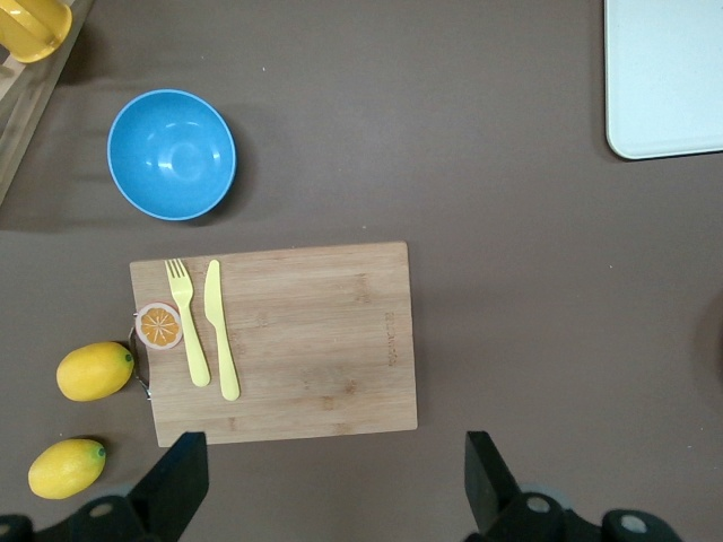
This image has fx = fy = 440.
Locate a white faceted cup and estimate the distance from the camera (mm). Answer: There isn't a white faceted cup in this view.
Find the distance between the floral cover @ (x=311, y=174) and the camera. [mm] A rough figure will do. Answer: I can't answer that: there isn't a floral cover in the photo.
In this picture, how far from the camera is the cutting board @ (x=284, y=339) in mm? A rough figure will do. Answer: Roughly 531 mm.
